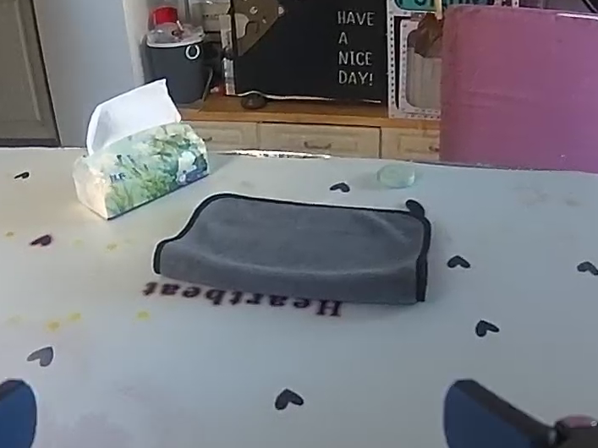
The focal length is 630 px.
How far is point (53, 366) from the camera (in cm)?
59.6
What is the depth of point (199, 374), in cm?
57.7
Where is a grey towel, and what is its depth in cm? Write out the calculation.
Location: (281, 248)
Edge pixels: (164, 240), (427, 256)
Size in pixels = √((427 - 164)² + (256 - 240)²) = 263 px
Real size ≈ 29.5 cm
Depth = focal length × real size / size in pixels = 630 × 29.5 / 263 = 70.7 cm
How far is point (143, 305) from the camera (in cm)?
67.1
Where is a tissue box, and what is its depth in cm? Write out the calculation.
Location: (139, 167)
Edge pixels: (78, 196), (201, 140)
Size in pixels = √((201 - 78)² + (196 - 140)²) = 135 px
Real size ≈ 18.9 cm
Depth = focal length × real size / size in pixels = 630 × 18.9 / 135 = 88.2 cm
